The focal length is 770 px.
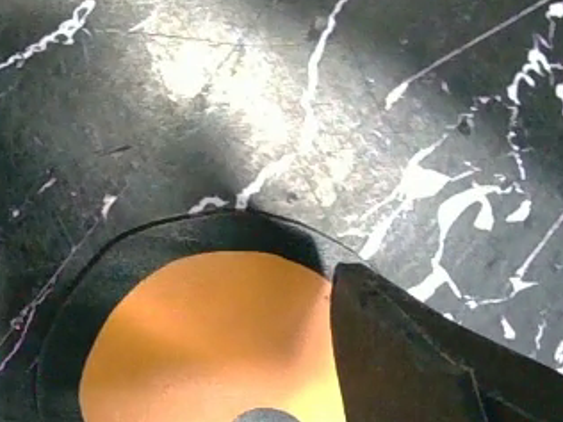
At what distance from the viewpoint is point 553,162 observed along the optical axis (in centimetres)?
17.7

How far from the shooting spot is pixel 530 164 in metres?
0.175

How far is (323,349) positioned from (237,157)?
47mm

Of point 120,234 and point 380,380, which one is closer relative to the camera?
point 380,380

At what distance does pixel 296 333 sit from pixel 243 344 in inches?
0.46

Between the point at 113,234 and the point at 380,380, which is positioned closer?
the point at 380,380

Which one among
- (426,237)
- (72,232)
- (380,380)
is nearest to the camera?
(380,380)

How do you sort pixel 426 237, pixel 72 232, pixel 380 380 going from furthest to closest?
pixel 426 237
pixel 72 232
pixel 380 380

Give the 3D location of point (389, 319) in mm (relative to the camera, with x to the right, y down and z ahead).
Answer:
(15, 16, 115)

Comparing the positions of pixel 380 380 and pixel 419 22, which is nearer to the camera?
pixel 380 380

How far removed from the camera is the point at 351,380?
0.135 m

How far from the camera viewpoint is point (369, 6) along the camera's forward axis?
15.8 cm

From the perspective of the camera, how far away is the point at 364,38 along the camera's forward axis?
160 mm

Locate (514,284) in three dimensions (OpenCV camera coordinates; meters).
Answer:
(0.051, 0.016, 0.180)

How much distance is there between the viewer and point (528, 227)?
178mm

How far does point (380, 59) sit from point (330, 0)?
0.053ft

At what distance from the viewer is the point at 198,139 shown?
15.4cm

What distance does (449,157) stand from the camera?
0.557ft

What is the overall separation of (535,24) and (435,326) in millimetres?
87

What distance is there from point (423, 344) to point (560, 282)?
0.301ft

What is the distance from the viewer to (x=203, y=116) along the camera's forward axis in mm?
154

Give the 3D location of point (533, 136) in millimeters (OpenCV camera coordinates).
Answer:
(53, -16, 174)

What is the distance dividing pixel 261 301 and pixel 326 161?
33 millimetres
